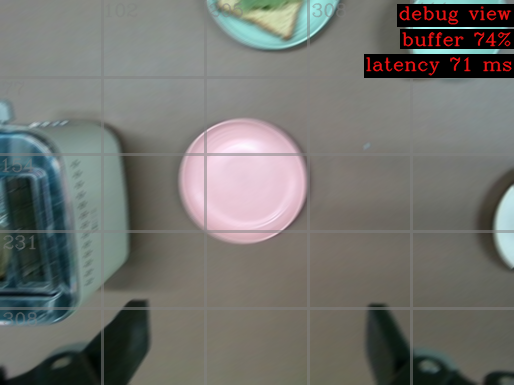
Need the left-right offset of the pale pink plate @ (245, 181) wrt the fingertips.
That's 5.0 centimeters to the left.
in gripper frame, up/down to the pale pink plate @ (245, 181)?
Estimate: 2.6 centimeters up.
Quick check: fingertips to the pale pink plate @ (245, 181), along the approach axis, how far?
About 44.2 centimeters, forward only.
